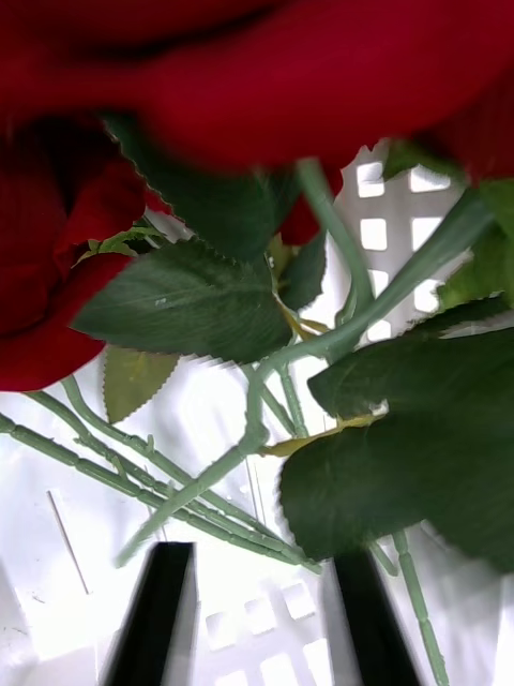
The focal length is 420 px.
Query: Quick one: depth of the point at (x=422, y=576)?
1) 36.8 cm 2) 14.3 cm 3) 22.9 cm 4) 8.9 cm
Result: 3) 22.9 cm
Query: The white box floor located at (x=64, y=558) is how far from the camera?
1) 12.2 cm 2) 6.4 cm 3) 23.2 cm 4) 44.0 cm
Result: 3) 23.2 cm
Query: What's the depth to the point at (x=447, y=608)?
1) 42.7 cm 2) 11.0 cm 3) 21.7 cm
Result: 3) 21.7 cm
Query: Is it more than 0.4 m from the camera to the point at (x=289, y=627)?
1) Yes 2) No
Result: 2) No
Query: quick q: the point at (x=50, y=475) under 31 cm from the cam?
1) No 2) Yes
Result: 2) Yes
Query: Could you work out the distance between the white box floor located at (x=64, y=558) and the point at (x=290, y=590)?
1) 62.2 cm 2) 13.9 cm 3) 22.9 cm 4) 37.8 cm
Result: 2) 13.9 cm
